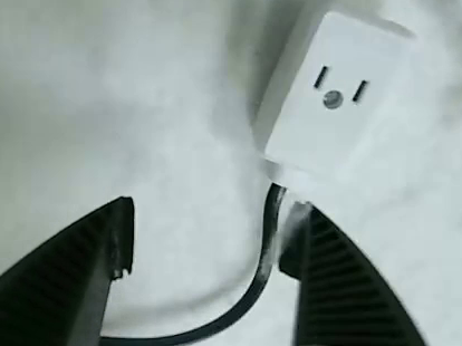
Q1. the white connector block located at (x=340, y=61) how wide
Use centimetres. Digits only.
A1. 3.2

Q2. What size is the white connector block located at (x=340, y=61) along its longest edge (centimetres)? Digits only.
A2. 6.1

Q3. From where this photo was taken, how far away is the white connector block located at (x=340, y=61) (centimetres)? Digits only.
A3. 14.6

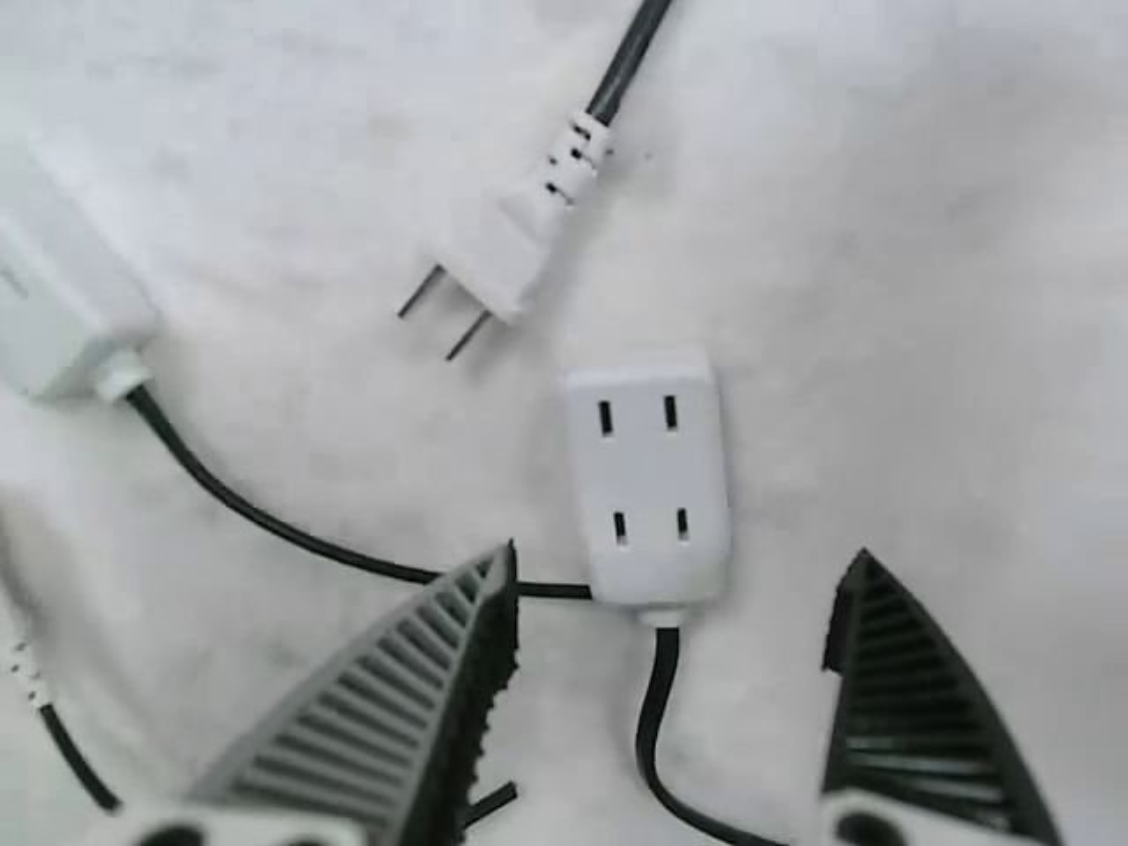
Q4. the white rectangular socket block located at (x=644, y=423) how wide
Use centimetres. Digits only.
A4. 3.1

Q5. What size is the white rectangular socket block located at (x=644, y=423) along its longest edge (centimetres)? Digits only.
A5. 5.3

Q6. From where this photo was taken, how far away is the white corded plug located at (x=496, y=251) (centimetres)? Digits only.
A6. 15.3

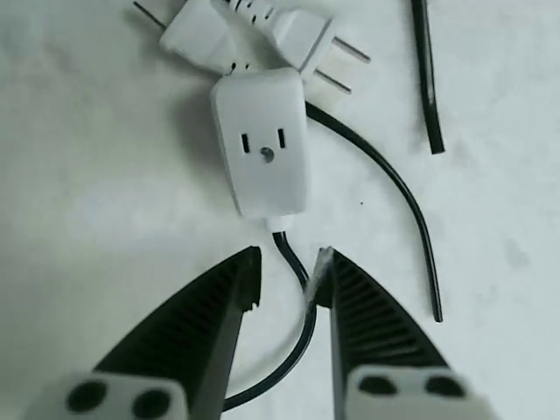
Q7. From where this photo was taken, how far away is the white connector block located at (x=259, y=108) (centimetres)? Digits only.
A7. 12.7

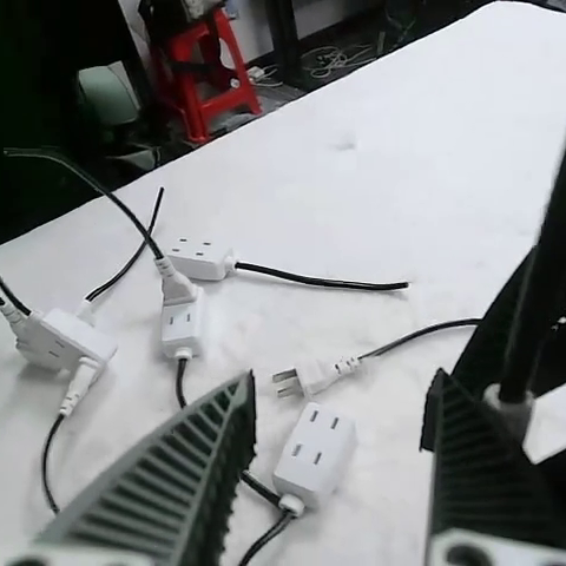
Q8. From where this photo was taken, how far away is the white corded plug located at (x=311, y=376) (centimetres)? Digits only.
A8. 31.8

